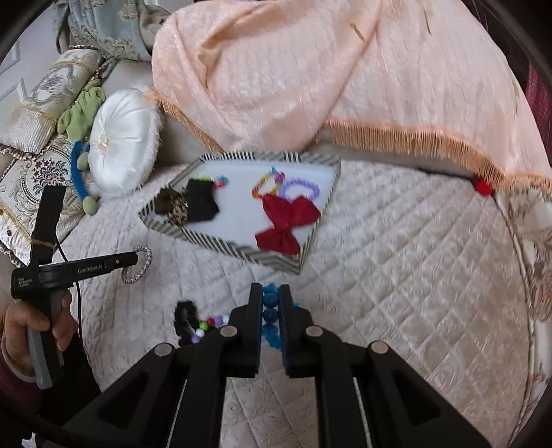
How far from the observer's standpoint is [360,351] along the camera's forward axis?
6.7cm

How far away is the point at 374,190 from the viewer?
1.033 ft

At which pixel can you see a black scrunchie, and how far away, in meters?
[185, 315], 0.215 meters

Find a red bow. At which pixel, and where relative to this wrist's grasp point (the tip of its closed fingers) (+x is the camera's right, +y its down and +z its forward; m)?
[286, 221], offset (0.025, -0.056, 0.149)

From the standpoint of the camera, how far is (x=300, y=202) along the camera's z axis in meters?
0.295

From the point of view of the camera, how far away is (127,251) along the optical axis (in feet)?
1.151

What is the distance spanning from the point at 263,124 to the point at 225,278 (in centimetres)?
32.0

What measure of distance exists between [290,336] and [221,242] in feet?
0.644

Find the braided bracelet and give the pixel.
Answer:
[146, 265]

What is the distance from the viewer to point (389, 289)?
0.659 feet

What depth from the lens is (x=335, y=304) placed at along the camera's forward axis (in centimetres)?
20.7

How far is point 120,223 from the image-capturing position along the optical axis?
1.430ft

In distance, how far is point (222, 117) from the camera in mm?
424

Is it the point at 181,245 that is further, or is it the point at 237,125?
the point at 237,125

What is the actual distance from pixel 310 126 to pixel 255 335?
0.381 m

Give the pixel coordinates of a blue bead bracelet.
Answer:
[270, 315]

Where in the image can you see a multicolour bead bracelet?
(207,324)

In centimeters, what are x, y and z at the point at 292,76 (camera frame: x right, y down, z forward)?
(5.0, -30.9, 32.4)

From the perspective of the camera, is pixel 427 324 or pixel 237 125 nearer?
pixel 427 324

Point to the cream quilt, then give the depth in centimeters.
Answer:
[397, 262], 22.0 centimeters

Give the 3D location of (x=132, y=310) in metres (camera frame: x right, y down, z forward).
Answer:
(-0.193, 0.108, 0.248)

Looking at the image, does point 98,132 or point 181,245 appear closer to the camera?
point 181,245

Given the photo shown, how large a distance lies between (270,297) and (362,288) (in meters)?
0.137
